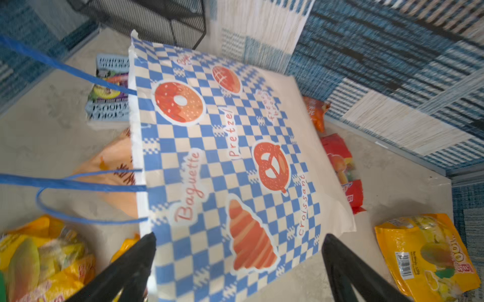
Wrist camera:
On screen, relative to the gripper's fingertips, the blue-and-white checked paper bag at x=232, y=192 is higher.
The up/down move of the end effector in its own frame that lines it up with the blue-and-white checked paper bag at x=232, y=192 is 0.029m down.
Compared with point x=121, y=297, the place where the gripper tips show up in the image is higher.
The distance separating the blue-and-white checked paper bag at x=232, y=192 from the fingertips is 0.082m.
